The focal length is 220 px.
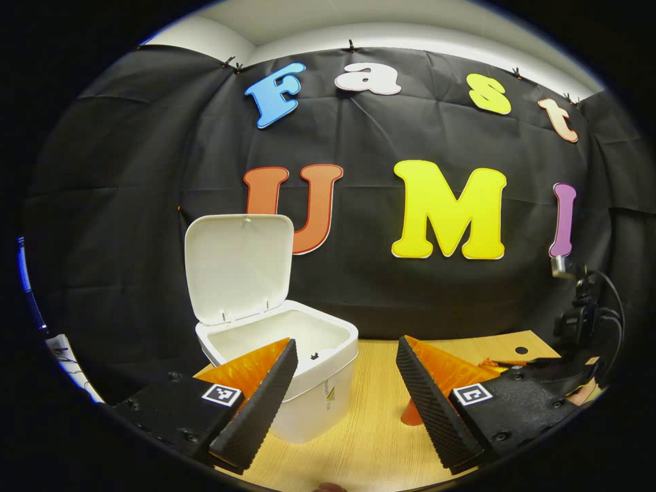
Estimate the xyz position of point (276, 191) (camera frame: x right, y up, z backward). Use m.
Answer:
(-0.152, 0.178, -0.606)

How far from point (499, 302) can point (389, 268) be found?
388 mm

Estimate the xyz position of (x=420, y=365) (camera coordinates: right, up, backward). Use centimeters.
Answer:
(4.8, -7.4, -9.3)

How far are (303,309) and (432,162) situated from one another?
1.720 feet

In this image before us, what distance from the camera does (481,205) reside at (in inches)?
18.73

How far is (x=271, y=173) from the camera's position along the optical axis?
1.993 feet

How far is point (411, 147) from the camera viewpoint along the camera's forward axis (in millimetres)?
518

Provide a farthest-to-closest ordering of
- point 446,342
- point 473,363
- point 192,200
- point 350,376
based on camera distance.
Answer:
point 192,200, point 446,342, point 473,363, point 350,376

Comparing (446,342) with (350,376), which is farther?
(446,342)

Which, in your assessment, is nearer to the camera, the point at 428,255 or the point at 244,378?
the point at 244,378

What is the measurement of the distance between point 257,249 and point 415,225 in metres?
0.39

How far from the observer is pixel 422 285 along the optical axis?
539mm

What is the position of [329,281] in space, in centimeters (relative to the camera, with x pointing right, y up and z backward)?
(0.2, -11.2, -59.2)

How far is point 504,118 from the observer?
1.428ft

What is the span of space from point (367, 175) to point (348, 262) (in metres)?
0.27

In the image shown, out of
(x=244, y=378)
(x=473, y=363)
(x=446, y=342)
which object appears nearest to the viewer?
(x=244, y=378)

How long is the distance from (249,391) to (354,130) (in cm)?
67.9

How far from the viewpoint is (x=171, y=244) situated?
59.6cm

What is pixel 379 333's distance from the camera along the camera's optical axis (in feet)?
2.00

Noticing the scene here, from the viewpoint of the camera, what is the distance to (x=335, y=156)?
22.61 inches

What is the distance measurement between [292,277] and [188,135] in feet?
2.25

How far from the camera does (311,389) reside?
21.0 cm

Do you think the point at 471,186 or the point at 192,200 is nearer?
the point at 471,186
